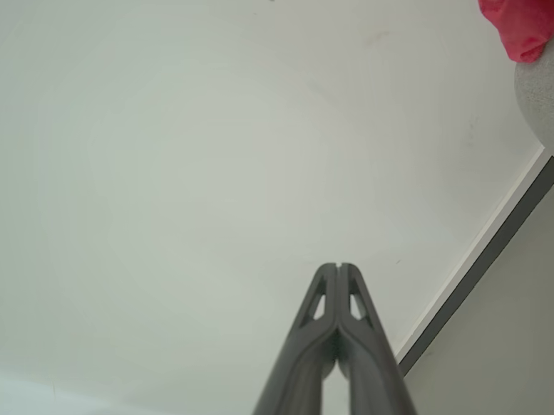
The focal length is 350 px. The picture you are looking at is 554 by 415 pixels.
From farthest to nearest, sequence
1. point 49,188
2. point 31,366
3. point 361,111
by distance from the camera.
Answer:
point 31,366
point 49,188
point 361,111

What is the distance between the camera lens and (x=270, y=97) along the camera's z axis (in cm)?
60.4

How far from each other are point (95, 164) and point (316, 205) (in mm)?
396

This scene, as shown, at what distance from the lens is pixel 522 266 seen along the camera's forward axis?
2.003ft

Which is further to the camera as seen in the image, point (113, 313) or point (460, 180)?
point (113, 313)

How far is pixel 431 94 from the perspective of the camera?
22.37 inches

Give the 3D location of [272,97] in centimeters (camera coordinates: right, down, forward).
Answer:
(-0.6, -17.7, 60.4)

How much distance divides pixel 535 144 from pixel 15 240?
40.00 inches

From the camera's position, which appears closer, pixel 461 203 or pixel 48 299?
pixel 461 203

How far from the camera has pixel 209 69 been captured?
0.60 m

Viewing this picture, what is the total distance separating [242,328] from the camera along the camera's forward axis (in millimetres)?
802

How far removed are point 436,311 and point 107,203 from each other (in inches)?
28.05

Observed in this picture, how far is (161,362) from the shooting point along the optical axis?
87.0 cm

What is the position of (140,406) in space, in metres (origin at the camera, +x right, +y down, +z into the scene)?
(-0.369, 0.537, 0.945)

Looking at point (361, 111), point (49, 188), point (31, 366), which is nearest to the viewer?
point (361, 111)

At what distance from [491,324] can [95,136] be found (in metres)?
0.82

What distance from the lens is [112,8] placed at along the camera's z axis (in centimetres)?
58.4

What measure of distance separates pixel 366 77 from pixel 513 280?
48.5 centimetres

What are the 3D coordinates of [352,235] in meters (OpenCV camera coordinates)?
(0.148, 0.056, 0.683)

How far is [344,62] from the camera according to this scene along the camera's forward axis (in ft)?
1.87

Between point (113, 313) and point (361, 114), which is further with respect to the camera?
point (113, 313)

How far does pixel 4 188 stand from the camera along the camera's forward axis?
2.379 feet

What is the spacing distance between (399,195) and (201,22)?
1.388 ft
